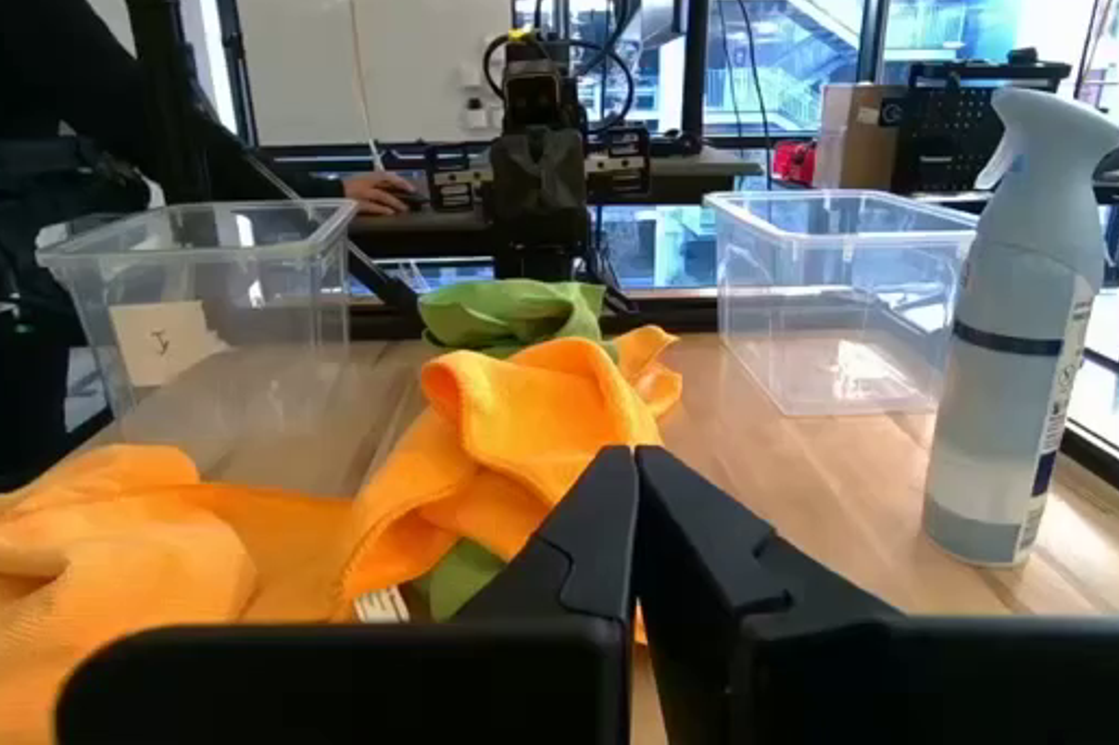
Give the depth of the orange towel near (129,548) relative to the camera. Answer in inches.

11.9 in

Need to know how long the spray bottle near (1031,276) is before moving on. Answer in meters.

0.239 m

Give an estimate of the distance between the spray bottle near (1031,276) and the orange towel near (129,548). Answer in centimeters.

42.6 cm

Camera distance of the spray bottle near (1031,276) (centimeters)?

33.0 cm

